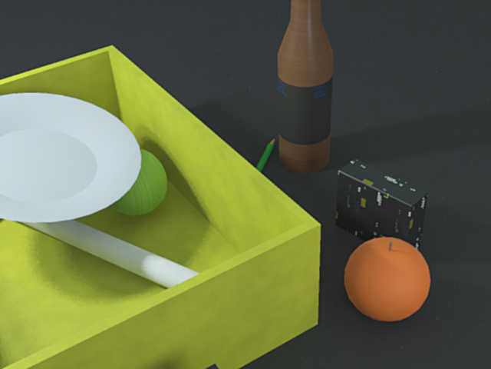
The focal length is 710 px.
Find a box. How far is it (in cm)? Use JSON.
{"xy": [379, 204], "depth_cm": 69.1}
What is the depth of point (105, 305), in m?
0.674
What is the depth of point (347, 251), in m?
0.722
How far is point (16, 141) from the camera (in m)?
0.741
